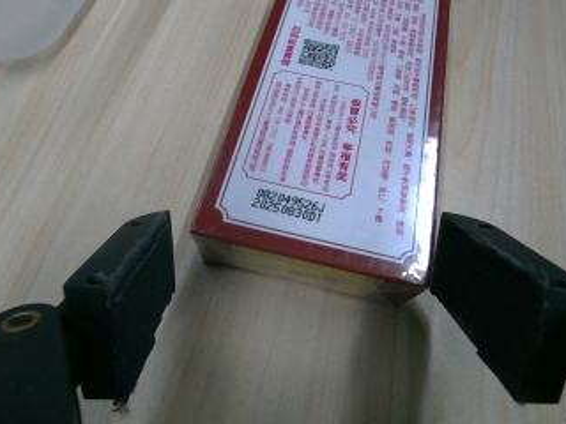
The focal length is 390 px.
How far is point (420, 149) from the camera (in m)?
0.109
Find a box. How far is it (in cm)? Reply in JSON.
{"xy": [338, 133], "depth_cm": 11.0}
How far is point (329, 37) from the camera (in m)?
0.125
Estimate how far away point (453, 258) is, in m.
0.084
